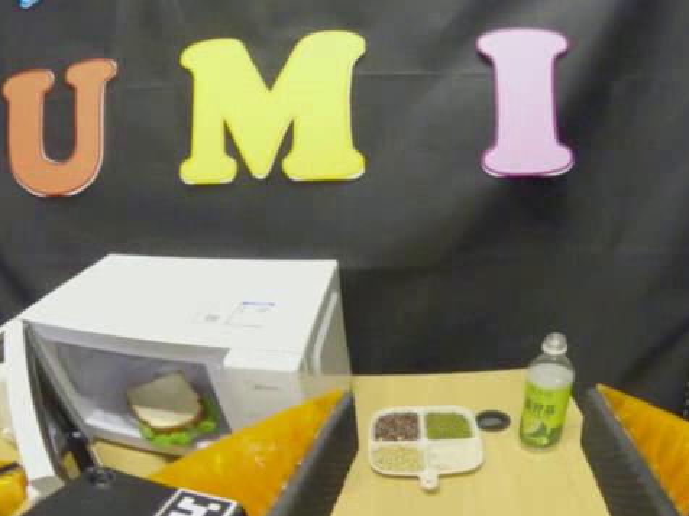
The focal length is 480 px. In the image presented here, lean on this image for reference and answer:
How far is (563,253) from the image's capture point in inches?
32.64

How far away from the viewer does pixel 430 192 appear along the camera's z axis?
836 mm

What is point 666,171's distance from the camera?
72.9 centimetres

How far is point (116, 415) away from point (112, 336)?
0.235 meters

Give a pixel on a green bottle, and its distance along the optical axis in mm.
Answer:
[544, 392], 532 mm

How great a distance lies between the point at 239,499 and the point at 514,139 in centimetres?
82.1

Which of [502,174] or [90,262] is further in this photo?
[90,262]

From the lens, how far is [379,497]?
53.9cm

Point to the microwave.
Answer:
(206, 318)

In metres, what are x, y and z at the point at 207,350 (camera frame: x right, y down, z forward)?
(-0.157, 0.117, 0.496)

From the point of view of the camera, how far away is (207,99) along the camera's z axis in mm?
813

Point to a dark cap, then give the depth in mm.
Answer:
[494, 421], 657 mm

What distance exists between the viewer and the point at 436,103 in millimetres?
787

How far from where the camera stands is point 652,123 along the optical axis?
2.325ft

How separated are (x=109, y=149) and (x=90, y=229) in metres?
0.201

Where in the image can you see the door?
(25,411)

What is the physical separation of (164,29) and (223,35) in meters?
0.130

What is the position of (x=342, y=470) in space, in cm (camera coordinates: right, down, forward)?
(-0.4, 7.5, 13.2)

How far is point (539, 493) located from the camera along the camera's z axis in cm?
49.7

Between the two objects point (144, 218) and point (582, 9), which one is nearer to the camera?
point (582, 9)

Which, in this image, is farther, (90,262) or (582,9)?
(90,262)
